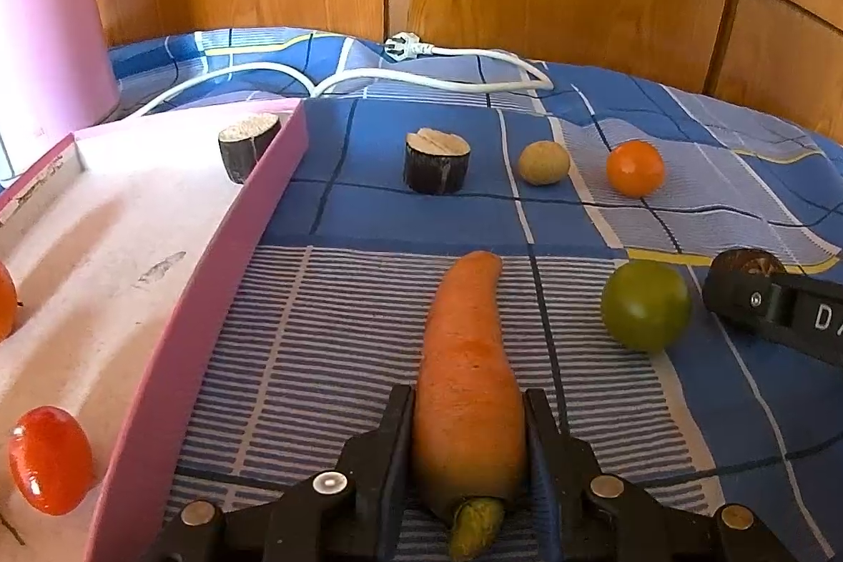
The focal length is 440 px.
<question>The blue checked cloth at x=341, y=332 stays put; to reach it, must the orange fruit at x=636, y=169 move farther from the camera or closer to it?
1: farther
2: closer</question>
<answer>2: closer</answer>
<question>which way does the carrot need to move to get to the orange fruit at x=636, y=169? left or right?
1: right
2: left</question>
<answer>1: right</answer>
<question>For the pink tray at x=184, y=360 to end up at the carrot, does it shift right or left?
1: left
2: right</question>
<answer>2: right</answer>
<question>How does the tan ball compare with the green fruit at x=646, y=307 in distance from the camera? Choose farther or closer.
1: farther
2: closer</question>
<answer>1: farther</answer>
<question>Look at the blue checked cloth at x=341, y=332: is the orange fruit at x=636, y=169 to its left or its right in the photo?
1: left
2: right</question>
<answer>2: right</answer>
